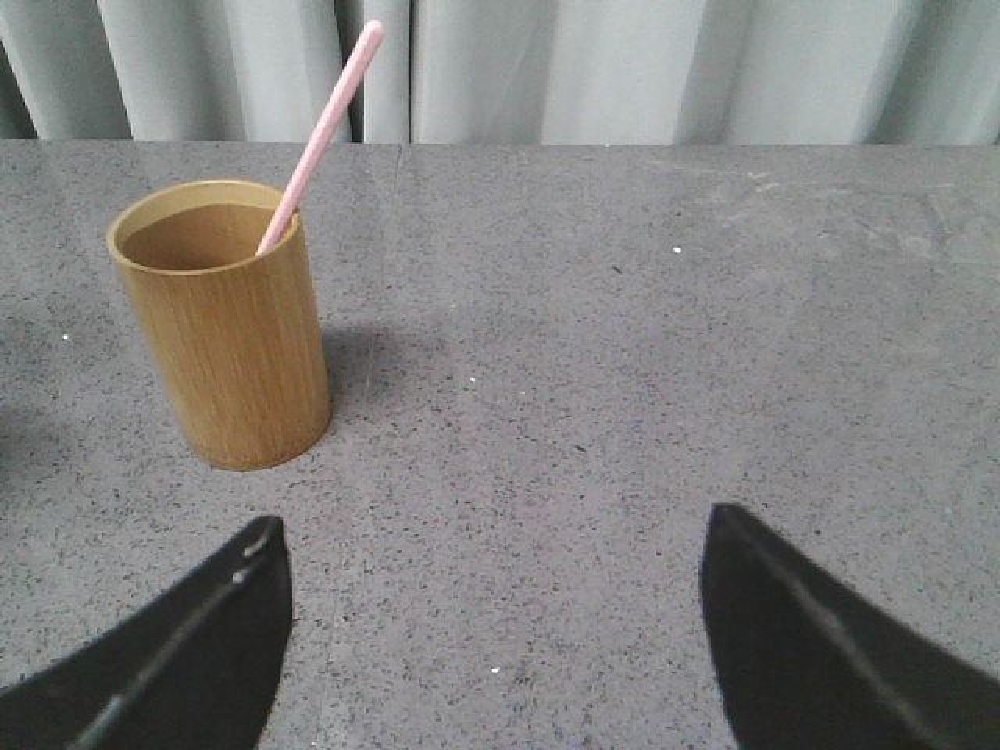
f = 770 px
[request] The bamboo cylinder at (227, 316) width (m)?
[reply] 0.077 metres.
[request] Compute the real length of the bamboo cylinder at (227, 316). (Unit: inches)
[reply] 5.8 inches.
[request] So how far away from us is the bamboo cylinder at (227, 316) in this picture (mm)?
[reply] 335 millimetres.
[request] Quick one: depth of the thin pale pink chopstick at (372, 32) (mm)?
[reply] 312 millimetres.
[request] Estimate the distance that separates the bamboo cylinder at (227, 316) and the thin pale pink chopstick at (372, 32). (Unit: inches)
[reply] 5.3 inches.
